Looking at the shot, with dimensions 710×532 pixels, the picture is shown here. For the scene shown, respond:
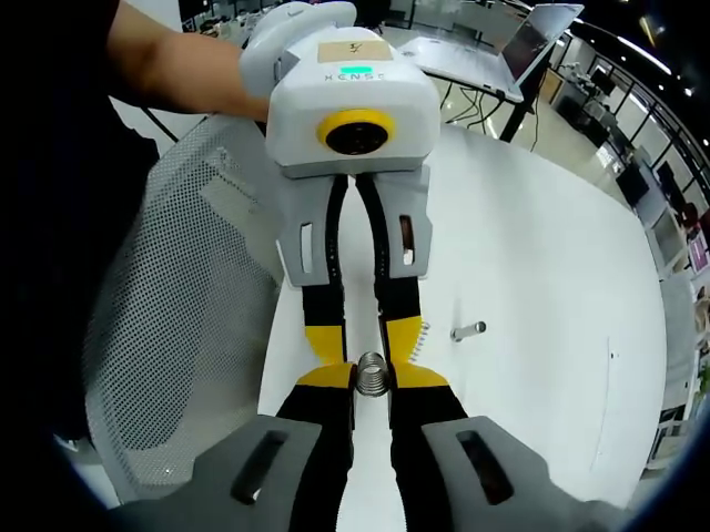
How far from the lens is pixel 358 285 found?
10.48 inches

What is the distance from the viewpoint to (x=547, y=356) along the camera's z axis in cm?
23.4

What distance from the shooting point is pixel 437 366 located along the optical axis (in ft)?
0.76

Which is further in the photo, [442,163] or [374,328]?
[442,163]

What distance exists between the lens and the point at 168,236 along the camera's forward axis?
0.15 meters

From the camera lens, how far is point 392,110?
0.205 feet

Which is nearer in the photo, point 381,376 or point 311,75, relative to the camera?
point 311,75

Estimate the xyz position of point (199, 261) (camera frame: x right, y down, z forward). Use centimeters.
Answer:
(-16.3, -0.2, 19.2)

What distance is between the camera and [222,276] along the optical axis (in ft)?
0.73

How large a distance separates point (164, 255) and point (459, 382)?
12.72 inches

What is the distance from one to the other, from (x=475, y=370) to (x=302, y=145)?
0.27 metres

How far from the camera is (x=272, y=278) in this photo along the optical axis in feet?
1.02

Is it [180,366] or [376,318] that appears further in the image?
[376,318]

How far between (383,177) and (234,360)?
0.26 m

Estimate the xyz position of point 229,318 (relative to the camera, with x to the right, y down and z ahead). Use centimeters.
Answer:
(-15.3, 6.3, 23.1)

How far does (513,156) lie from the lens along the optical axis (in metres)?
0.41

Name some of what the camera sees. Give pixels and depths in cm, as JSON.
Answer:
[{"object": "spring", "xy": [372, 378], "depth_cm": 10.7}]

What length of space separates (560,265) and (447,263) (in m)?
0.23
